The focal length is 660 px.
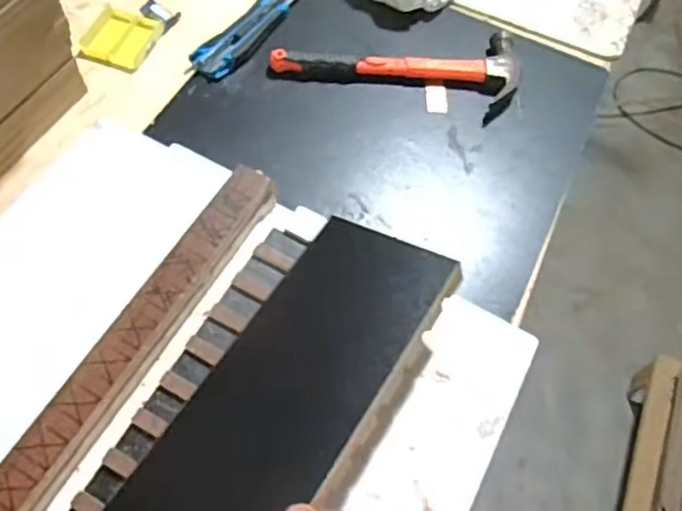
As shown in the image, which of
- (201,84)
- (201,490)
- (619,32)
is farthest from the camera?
(619,32)

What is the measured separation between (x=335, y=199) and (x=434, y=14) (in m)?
0.27

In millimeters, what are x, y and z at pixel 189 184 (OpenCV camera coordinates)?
(-127, -60, 549)

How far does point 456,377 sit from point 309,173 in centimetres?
22.8

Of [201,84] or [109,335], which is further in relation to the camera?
[201,84]

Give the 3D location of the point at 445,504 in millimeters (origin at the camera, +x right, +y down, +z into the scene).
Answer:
(71, 170, 469)

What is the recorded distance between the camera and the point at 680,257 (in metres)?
1.53

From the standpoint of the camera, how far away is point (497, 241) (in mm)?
587

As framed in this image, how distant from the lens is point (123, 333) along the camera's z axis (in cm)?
47.6

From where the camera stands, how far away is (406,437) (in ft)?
1.60

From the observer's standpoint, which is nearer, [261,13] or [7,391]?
[7,391]

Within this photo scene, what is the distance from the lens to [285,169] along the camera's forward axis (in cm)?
61.1

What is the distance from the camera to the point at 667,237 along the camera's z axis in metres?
1.55

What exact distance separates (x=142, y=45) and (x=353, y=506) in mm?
486

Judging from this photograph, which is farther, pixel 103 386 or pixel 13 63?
pixel 13 63

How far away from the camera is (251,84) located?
2.167 feet

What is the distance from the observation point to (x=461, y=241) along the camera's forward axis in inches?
23.16

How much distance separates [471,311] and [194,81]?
35.2 centimetres

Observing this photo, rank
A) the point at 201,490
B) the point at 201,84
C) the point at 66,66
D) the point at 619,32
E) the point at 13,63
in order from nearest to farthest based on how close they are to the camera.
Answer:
the point at 201,490 → the point at 13,63 → the point at 66,66 → the point at 201,84 → the point at 619,32

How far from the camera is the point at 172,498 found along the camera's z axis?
43.6cm

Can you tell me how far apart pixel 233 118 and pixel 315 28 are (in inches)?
5.66

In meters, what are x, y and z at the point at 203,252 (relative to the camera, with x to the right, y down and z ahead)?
(-0.106, -0.003, 0.509)

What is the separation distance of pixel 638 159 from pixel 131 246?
1.41 m
